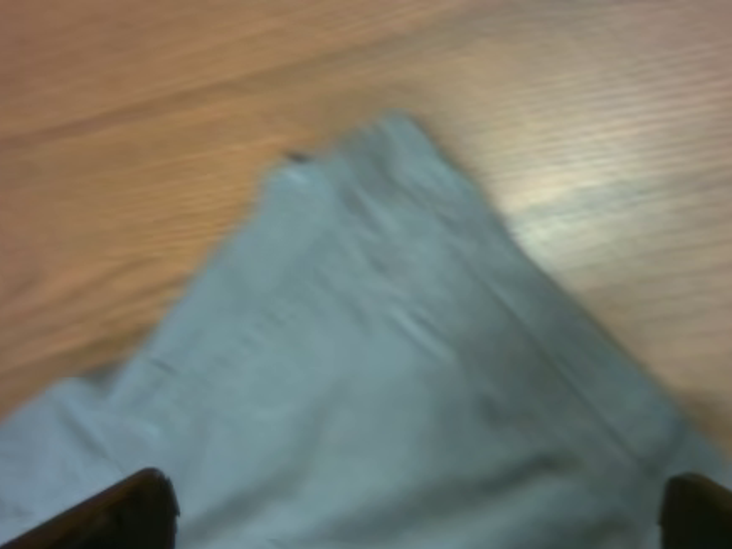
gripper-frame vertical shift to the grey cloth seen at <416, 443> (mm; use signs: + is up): -117
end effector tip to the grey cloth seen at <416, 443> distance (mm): 197
